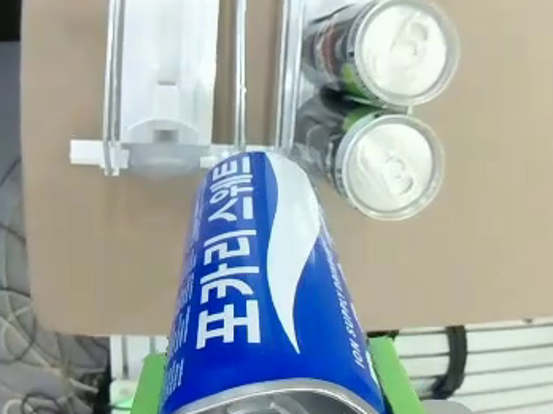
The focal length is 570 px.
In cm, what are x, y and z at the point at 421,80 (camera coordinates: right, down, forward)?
(7.2, -6.3, 27.4)

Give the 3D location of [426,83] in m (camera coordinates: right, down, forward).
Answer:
(0.075, -0.062, 0.275)

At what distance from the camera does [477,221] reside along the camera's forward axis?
1.514ft

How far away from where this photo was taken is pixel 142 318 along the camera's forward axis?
17.11 inches

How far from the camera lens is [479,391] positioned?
2.218 ft

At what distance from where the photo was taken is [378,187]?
283mm

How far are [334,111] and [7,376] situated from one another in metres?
1.363

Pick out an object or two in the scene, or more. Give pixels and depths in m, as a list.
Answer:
- blue can (266, 311): 0.122 m

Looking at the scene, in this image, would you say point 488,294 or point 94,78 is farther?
point 488,294

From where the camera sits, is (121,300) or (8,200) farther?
(8,200)

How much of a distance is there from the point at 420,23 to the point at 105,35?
222mm

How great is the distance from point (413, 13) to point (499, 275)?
29.2 centimetres

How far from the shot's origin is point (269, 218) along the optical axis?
0.158 metres

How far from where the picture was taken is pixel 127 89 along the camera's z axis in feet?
1.259

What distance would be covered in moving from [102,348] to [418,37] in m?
1.292

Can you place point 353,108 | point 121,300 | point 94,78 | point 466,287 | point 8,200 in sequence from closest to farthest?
point 353,108
point 94,78
point 121,300
point 466,287
point 8,200

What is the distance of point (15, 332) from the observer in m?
1.331

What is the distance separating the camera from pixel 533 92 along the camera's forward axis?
1.450 ft
